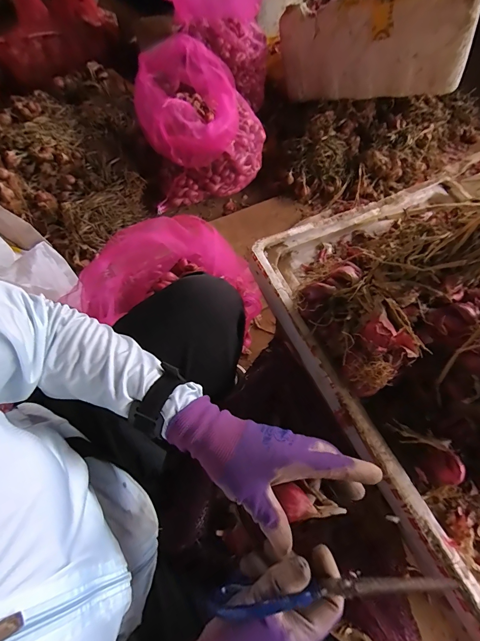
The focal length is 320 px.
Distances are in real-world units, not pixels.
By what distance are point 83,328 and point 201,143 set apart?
0.758 m

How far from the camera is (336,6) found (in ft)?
3.269

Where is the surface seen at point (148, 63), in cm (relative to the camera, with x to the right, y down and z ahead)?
(-26.8, -75.0, 94.9)

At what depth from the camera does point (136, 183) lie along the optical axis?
41.35 inches

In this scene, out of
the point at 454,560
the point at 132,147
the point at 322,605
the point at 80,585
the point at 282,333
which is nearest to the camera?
the point at 80,585

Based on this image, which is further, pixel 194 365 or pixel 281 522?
pixel 194 365

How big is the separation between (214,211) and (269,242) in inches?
25.42

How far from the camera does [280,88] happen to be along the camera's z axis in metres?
1.275

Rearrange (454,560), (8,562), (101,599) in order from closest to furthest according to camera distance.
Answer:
(8,562), (101,599), (454,560)

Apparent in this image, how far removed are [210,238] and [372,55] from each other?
0.900 metres

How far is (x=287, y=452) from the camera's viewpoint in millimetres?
280

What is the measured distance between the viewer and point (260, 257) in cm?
48.1

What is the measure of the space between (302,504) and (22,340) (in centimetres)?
28.4

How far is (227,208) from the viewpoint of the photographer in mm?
1081

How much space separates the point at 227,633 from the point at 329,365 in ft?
0.933

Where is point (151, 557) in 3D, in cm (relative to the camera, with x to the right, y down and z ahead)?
(-9.6, 25.9, 35.5)

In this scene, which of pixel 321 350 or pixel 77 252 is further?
pixel 77 252

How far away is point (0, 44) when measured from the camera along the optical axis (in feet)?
3.489

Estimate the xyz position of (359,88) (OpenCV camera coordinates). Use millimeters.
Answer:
(413, -797, 1119)

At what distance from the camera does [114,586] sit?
0.260 m

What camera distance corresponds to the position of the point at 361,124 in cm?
117.1

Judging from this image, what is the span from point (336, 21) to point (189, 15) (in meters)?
0.461

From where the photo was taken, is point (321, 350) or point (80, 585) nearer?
point (80, 585)
